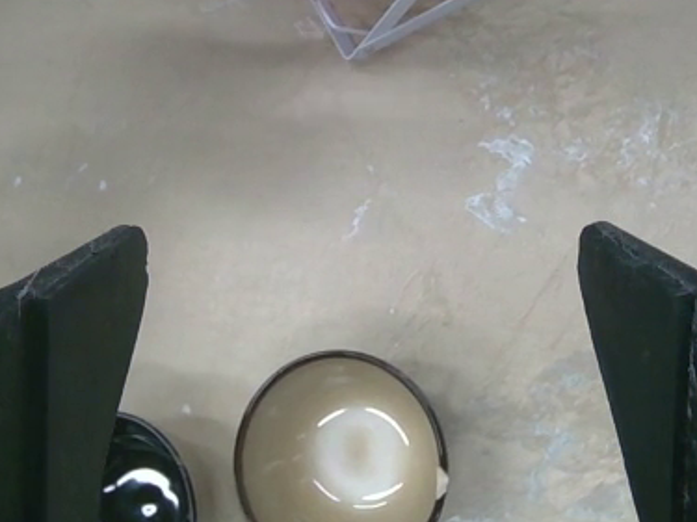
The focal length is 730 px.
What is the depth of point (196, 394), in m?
0.46
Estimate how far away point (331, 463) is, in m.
0.42
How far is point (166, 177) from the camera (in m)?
0.50
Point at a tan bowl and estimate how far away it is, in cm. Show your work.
Pixel: (342, 456)
Edges: (242, 501), (442, 435)
Size in the image = √((442 − 242)² + (501 − 435)²) = 211 px
Real size ≈ 11.1 cm
Depth = focal length × real size ÷ size in the image = 730 × 11.1 ÷ 211 = 38.4 cm
